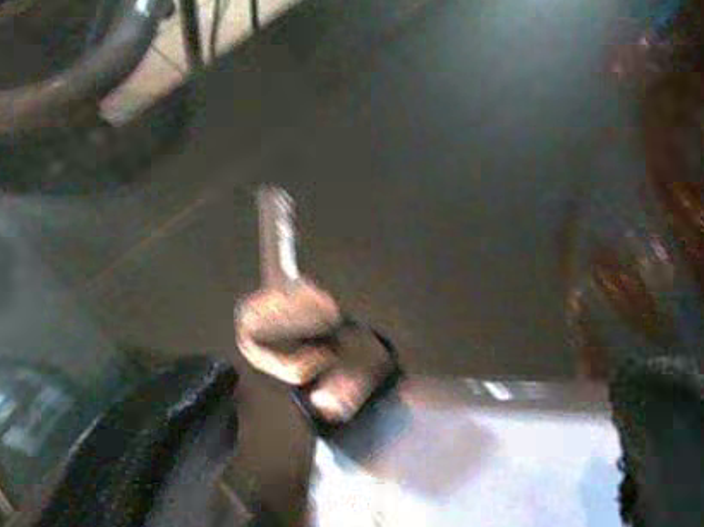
* **lens-to-point (x=462, y=508) distance:** 0.12 m
* **depth excess of point (x=184, y=292) over point (x=340, y=404):** 0.04 m
* **nearer item, point (x=390, y=390) vs point (x=78, y=366):** point (x=390, y=390)
* **point (x=98, y=323) camera range:** 0.16 m
* **point (x=486, y=102) camera distance:** 0.18 m
